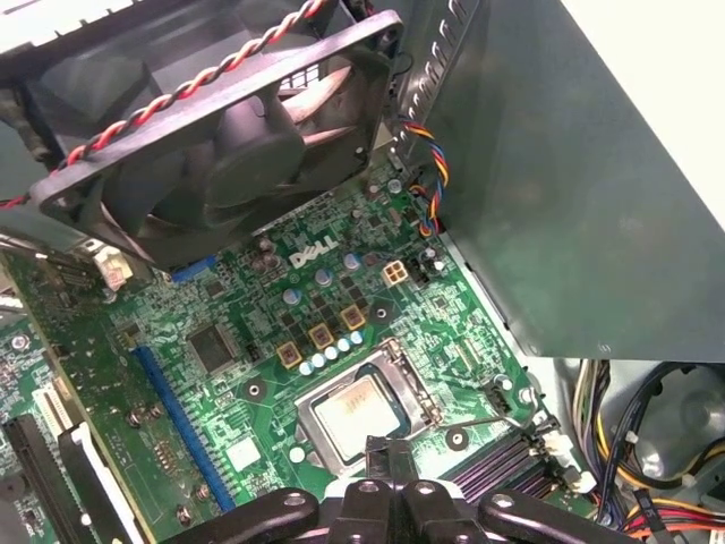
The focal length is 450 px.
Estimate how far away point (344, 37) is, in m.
0.102
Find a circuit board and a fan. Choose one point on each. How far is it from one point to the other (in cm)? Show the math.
Circuit board: at (296, 308), depth ~ 23.3 cm
Fan: at (253, 147), depth ~ 12.6 cm
Gap across the image ~ 5.3 cm
Depth gap = 23.3 - 12.6 = 10.7 cm
Total distance = sqrt(gap across the image**2 + depth gap**2) = sqrt(5.3**2 + 10.7**2) = 11.9 cm
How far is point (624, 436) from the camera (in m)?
0.223
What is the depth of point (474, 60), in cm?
15.4
